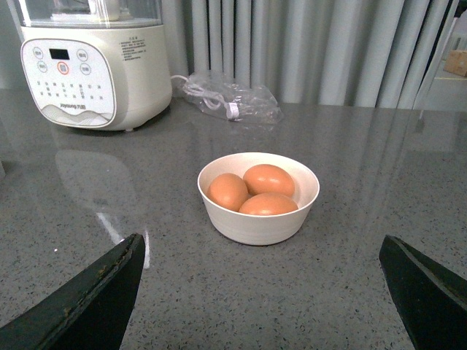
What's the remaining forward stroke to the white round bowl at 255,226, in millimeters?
119
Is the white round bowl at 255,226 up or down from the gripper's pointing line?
down
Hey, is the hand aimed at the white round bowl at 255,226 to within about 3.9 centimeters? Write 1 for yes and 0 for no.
0
